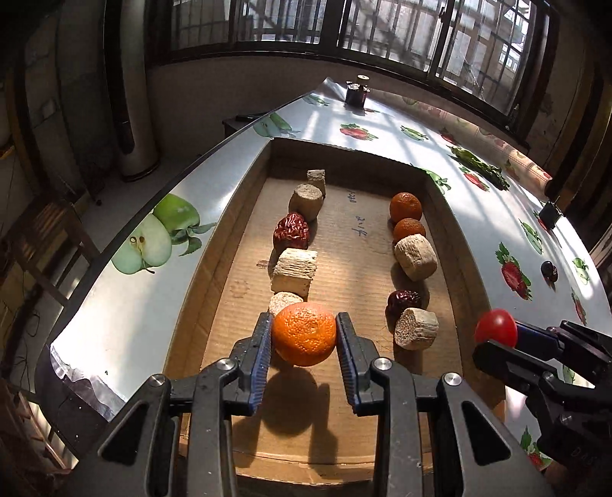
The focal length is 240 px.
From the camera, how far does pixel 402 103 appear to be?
0.56 m

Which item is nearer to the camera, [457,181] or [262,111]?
[457,181]

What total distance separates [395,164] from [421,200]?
5.6 centimetres

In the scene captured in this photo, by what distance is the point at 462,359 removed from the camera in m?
0.14

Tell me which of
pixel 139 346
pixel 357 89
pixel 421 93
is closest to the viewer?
pixel 139 346

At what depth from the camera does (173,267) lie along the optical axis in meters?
0.17

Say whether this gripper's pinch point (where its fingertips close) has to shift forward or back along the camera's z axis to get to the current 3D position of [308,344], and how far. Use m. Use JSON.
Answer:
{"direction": "back", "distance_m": 0.031}

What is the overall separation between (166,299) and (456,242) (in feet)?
0.84

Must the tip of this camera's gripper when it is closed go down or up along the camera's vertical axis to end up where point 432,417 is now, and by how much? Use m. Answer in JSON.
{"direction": "down", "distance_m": 0.021}

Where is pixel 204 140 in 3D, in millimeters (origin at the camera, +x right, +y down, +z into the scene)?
(-738, -863, 1461)

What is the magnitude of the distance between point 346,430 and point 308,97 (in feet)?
2.04

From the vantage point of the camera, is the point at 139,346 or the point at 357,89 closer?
the point at 139,346

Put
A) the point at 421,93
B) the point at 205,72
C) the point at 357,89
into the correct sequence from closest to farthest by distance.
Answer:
the point at 357,89, the point at 421,93, the point at 205,72

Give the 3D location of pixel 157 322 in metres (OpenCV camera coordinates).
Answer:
(-0.102, 0.045, 0.135)

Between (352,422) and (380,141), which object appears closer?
(352,422)

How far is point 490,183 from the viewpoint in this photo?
395 mm

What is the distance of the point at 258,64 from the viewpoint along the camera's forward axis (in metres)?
1.00

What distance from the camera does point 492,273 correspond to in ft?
0.70

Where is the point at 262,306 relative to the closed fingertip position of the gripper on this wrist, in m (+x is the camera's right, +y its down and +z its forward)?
(-0.029, -0.001, 0.027)

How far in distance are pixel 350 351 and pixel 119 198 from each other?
1867 millimetres

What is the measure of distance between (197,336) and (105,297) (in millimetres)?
86

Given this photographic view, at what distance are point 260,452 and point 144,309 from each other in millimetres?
122

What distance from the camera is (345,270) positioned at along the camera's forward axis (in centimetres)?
18.4

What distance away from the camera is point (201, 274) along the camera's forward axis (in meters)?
0.13

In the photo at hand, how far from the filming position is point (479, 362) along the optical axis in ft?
0.31

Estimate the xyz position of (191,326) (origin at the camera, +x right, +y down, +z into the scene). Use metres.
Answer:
(-0.064, 0.039, 0.118)

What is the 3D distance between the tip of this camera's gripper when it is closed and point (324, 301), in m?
0.04
